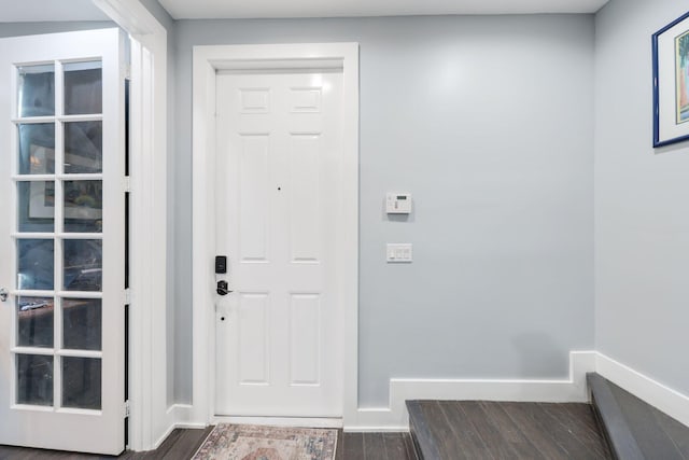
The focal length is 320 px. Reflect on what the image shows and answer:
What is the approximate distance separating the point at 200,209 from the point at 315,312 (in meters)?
0.99

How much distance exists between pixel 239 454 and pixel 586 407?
2052 mm

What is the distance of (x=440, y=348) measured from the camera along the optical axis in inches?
79.3

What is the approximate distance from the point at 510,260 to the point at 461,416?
3.19 feet

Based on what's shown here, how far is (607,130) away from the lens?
1.92 metres

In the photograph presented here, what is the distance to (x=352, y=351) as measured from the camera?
6.55 ft

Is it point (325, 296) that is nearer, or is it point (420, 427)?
point (420, 427)

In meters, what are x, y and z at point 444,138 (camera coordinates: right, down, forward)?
(0.63, -0.58, 2.02)

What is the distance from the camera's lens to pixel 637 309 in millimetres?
1752

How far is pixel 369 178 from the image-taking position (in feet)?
6.62

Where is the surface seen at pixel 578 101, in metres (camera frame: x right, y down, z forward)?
(1.47, -0.80, 2.01)

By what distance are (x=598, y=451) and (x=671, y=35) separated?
80.5 inches

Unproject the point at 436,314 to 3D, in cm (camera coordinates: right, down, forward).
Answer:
(58, 53, 202)

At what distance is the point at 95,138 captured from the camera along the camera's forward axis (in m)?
1.79

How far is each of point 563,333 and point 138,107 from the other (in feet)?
9.44

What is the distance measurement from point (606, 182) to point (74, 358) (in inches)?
128

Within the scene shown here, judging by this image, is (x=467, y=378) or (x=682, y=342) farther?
(x=467, y=378)

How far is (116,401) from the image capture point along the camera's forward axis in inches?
69.3

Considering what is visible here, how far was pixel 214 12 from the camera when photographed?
77.3 inches

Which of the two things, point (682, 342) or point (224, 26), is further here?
point (224, 26)

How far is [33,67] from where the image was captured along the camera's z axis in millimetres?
1810
